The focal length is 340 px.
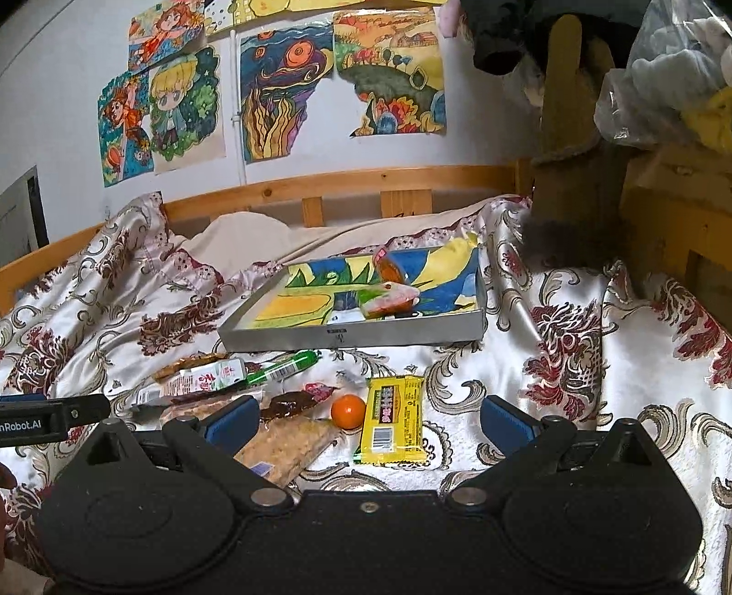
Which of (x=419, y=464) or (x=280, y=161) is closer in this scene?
(x=419, y=464)

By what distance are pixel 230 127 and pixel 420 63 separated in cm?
52.2

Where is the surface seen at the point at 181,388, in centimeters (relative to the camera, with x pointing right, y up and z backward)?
(-22.0, -8.4, -34.9)

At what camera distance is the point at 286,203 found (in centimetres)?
79.1

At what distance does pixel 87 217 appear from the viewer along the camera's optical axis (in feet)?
2.909

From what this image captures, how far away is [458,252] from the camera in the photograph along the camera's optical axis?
552 mm

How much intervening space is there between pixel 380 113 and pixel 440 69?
19.5 cm

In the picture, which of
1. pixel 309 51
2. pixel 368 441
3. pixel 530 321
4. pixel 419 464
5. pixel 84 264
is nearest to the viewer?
pixel 419 464

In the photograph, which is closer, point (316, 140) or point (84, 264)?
point (84, 264)

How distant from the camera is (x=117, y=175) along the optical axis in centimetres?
82.1

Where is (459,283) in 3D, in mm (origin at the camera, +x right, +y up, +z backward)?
(131, 49, -494)

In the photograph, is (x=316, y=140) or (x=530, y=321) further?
(x=316, y=140)

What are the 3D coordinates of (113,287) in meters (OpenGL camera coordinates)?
(-0.524, 0.059, -0.553)

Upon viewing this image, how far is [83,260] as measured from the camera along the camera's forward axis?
52.5 centimetres

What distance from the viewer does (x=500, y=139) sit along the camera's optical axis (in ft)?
2.416

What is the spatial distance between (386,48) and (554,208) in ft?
2.070

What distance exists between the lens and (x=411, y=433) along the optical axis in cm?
27.3

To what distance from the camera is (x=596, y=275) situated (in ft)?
1.240

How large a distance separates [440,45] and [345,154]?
0.386 metres

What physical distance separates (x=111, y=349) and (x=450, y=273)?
1.795 ft

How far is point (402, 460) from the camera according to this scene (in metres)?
0.255

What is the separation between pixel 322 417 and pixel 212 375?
0.512ft

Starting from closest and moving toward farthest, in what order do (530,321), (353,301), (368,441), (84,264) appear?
(368,441) < (530,321) < (353,301) < (84,264)
